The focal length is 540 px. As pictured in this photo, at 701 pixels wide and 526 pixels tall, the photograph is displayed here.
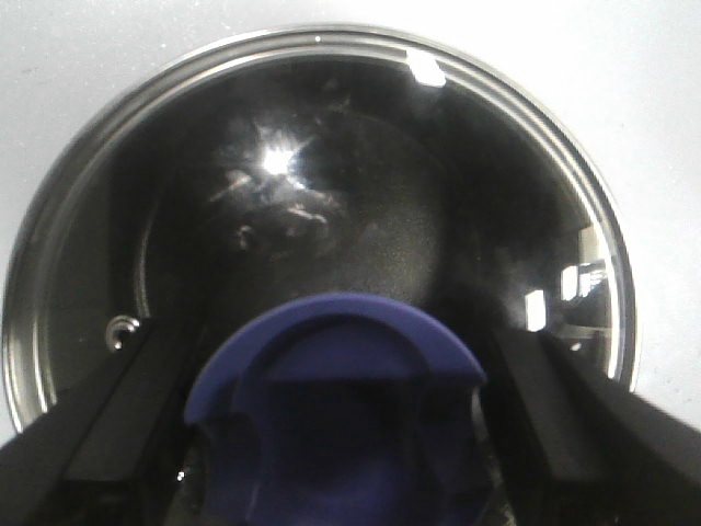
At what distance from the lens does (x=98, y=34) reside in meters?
0.21

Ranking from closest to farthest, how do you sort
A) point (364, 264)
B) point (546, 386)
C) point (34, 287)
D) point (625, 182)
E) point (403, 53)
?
point (546, 386) → point (34, 287) → point (403, 53) → point (364, 264) → point (625, 182)

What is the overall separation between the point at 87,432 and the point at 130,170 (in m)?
0.11

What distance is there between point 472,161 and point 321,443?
0.12 meters

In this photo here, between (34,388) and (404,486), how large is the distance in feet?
0.36

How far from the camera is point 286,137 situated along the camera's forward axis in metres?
0.18

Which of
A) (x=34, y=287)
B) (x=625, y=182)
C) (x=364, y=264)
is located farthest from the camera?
(x=625, y=182)

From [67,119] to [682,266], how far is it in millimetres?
274

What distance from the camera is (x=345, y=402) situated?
0.10 metres

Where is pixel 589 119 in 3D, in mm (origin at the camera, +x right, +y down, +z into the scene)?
(103, -51, 233)

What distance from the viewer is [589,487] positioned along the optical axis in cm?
7.5

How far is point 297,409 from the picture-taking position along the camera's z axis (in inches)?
3.71

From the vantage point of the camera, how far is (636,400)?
0.271 feet

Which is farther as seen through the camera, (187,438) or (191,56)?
(191,56)

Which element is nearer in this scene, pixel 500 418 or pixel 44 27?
pixel 500 418

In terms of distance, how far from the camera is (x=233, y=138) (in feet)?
0.59

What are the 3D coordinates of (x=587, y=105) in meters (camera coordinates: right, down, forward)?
(0.101, -0.057, 0.232)

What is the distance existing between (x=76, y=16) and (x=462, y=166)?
160mm

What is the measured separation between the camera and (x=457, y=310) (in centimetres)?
19.7

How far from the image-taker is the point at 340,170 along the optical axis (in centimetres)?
18.9

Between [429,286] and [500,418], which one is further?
[429,286]

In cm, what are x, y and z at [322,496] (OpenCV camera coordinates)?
(-0.5, 4.6, 9.6)

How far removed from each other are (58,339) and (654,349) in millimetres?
247
